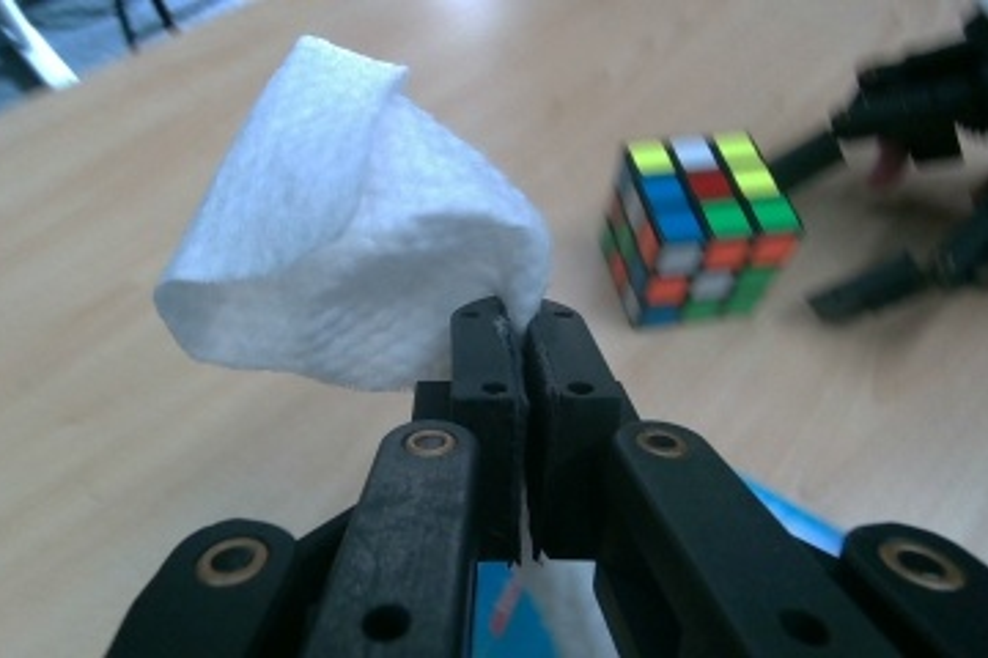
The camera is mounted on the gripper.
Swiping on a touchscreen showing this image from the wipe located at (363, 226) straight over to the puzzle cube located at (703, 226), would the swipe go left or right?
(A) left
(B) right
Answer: (B)
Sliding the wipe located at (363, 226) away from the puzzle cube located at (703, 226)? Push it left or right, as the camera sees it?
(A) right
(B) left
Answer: (B)
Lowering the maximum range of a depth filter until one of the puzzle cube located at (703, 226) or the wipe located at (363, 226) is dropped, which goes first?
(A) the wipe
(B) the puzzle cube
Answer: (B)
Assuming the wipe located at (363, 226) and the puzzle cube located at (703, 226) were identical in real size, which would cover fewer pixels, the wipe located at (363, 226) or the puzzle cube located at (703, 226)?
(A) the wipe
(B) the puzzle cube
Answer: (B)
